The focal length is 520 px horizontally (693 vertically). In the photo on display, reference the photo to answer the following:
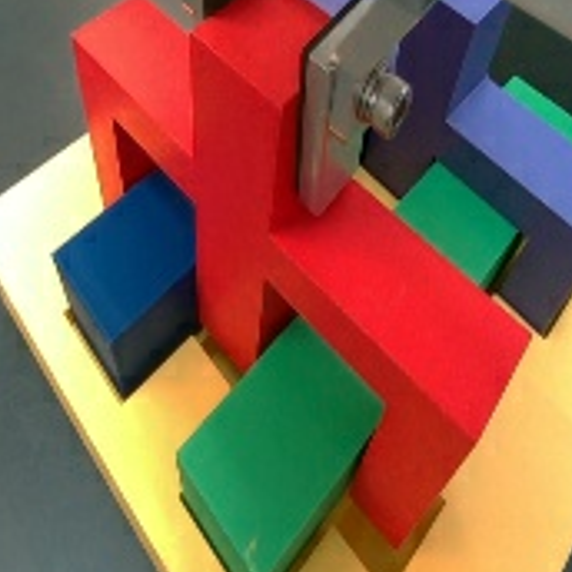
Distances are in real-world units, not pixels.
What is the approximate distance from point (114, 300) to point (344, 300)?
8.1 centimetres

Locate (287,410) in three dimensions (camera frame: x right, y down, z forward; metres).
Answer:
(0.000, 0.028, 0.158)

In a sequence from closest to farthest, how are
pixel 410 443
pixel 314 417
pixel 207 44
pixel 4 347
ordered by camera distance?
1. pixel 207 44
2. pixel 410 443
3. pixel 314 417
4. pixel 4 347

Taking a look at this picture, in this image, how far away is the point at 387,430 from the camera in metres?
0.143

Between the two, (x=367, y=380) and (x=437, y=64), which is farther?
(x=437, y=64)

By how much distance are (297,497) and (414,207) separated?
0.320 ft

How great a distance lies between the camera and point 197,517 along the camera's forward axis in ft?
0.546

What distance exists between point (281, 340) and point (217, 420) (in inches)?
1.11

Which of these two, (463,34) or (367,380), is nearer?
(367,380)

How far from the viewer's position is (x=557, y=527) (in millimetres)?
184

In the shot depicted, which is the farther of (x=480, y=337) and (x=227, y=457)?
(x=227, y=457)

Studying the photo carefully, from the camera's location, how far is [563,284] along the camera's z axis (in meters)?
0.199

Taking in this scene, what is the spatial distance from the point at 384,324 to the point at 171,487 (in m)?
0.090

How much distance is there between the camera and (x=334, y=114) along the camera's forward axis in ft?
0.369

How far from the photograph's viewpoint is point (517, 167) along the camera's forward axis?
19.5 cm

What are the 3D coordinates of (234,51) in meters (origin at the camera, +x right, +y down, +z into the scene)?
(-0.012, -0.040, 0.116)

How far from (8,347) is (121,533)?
9.3 cm

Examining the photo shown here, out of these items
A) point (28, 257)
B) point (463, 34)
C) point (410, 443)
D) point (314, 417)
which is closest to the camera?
point (410, 443)

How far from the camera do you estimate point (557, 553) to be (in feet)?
0.592

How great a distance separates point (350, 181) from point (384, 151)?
95mm

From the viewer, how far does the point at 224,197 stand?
141mm

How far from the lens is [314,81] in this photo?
0.109 m

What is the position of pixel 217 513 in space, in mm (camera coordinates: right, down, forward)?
(-19, 46, 143)
